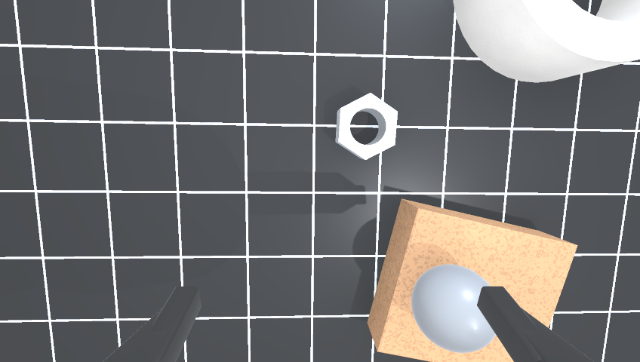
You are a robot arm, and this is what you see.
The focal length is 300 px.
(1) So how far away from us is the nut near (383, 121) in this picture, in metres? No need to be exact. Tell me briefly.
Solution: Depth: 0.17 m.
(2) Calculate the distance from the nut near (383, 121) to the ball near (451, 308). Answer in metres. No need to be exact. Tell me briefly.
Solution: About 0.10 m.
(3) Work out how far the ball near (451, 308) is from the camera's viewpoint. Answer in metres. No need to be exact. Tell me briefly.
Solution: Depth: 0.13 m.
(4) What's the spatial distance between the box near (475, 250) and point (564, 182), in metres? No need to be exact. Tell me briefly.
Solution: 0.09 m
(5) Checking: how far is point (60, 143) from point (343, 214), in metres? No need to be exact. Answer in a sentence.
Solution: It comes to 0.17 m.
